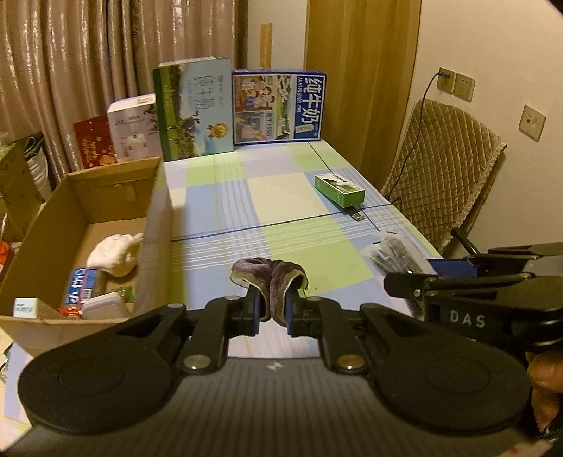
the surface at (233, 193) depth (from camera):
58 cm
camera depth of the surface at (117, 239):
38 cm
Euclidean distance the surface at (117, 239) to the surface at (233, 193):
28 cm
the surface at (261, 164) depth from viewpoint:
69 cm
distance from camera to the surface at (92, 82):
110 cm
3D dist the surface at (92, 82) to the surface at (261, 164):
130 cm
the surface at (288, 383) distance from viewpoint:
5 cm
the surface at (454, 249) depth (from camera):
88 cm
